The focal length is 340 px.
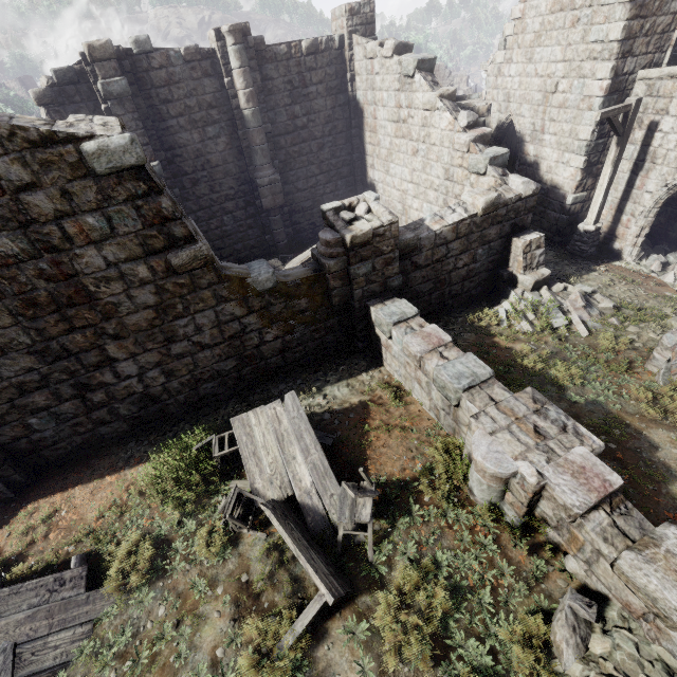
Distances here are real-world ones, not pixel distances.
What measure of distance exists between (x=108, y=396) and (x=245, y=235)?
1061cm

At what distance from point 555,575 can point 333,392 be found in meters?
5.18

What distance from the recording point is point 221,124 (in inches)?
523

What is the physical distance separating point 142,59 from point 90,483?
13279 millimetres

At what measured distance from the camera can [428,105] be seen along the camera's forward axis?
10703mm

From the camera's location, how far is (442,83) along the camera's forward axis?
31.5 metres

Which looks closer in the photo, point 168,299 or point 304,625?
point 304,625

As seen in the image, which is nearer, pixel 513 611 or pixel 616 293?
pixel 513 611

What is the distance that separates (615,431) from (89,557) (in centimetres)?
984

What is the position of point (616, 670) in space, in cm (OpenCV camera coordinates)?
(309, 369, 377)

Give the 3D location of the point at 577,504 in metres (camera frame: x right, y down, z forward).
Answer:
(2.98, 2.07, 4.23)

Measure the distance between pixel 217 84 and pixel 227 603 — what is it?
1565 cm

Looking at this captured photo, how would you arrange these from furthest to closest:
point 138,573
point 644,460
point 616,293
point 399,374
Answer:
1. point 616,293
2. point 399,374
3. point 644,460
4. point 138,573

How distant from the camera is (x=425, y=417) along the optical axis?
732 centimetres

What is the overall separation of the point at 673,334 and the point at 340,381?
7.15 metres

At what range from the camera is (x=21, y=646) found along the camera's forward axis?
473cm

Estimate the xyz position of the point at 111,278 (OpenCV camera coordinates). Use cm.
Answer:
(-412, -109, 615)

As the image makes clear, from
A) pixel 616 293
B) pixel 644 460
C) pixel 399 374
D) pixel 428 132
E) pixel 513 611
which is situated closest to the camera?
pixel 513 611

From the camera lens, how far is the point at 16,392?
6527 millimetres

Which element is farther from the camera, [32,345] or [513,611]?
[32,345]

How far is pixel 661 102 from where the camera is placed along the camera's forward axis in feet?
32.3

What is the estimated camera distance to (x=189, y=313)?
713 centimetres

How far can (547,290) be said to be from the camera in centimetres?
978
